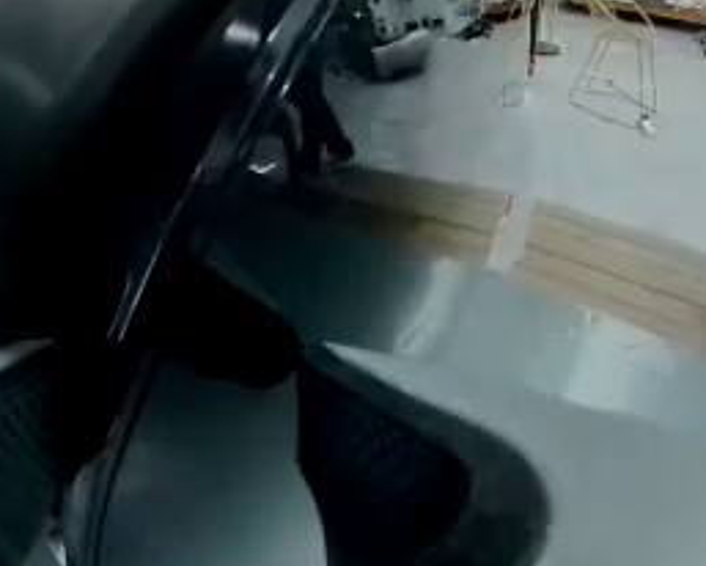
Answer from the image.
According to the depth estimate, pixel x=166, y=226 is 8 cm from the camera.
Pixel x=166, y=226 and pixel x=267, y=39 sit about 5 cm from each other.
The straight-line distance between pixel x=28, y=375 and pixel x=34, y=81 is 6 cm.
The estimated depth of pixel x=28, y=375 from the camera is 6 cm.
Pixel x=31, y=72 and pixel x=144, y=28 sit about 3 cm from each other.
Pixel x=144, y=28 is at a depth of 8 cm.
